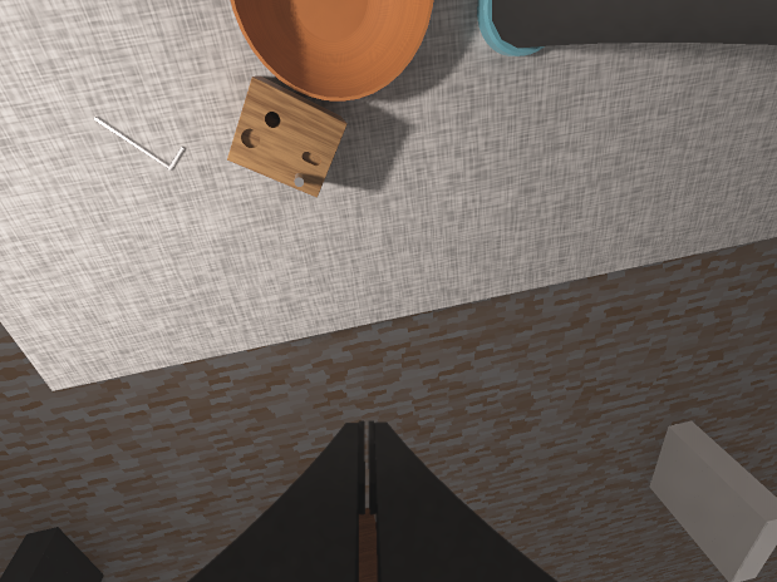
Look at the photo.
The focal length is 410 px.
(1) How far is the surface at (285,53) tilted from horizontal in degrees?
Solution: 50°
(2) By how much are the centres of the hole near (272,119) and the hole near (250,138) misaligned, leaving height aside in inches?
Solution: 1.0in
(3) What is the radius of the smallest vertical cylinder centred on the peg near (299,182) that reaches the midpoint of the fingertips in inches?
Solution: 1.1in
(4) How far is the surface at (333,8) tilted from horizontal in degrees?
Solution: 0°
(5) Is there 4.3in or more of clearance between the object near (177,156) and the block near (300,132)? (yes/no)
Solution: No
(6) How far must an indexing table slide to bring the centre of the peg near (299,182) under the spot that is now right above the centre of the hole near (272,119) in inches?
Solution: 2.1in
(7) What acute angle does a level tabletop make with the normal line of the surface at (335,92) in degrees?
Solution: 25°
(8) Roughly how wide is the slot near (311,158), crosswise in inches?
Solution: 0.4in
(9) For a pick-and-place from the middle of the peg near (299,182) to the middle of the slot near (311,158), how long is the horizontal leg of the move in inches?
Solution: 0.8in
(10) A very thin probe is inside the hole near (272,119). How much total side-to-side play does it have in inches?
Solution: 0.5in
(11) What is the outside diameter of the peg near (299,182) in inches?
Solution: 0.3in
